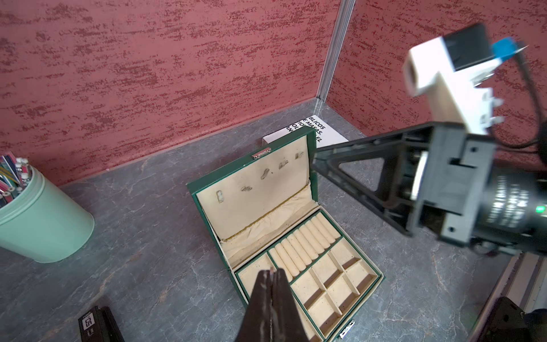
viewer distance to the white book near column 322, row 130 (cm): 61.8
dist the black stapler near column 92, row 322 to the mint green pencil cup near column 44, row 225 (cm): 17.2
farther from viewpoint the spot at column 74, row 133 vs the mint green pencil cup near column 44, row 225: spot at column 74, row 133
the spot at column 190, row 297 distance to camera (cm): 35.5
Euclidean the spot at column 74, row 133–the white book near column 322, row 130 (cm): 64.4
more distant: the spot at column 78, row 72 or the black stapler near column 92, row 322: spot at column 78, row 72
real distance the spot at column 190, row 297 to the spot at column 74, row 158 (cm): 43.3
